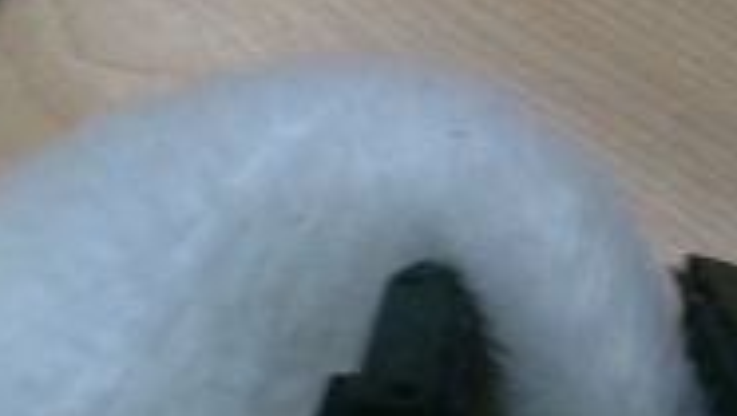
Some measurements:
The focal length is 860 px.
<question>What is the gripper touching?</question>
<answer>It appears to be touching a soft, fluffy white item.</answer>
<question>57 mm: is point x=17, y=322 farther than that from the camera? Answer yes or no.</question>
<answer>Yes.</answer>
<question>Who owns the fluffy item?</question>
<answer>I can't tell from the photo who owns it.</answer>
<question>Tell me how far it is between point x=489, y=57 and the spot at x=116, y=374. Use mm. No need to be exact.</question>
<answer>70 mm.</answer>
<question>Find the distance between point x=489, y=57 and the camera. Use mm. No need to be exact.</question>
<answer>133 mm.</answer>
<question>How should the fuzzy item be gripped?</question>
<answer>Gently, by a fold</answer>
